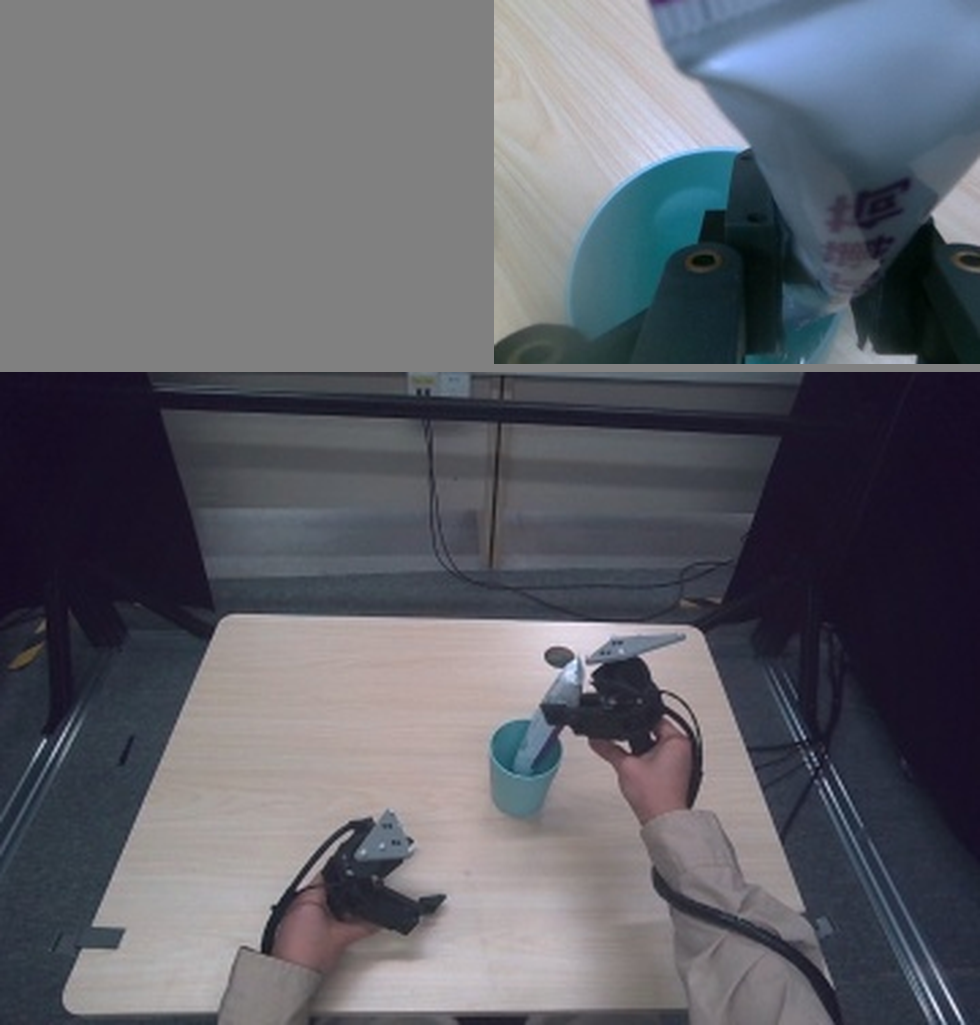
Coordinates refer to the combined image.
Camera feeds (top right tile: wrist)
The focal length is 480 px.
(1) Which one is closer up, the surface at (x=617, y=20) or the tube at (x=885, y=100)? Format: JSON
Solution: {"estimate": "tube at (x=885, y=100)"}
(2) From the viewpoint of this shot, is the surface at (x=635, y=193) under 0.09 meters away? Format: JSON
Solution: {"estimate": false}
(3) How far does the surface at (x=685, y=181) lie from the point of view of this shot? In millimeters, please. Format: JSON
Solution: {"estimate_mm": 183}
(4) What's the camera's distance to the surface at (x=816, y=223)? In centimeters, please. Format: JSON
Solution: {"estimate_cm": 6.1}
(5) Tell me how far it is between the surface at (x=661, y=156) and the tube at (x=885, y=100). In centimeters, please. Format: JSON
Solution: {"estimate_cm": 26.2}
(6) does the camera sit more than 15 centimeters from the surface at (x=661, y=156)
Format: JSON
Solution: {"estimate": true}
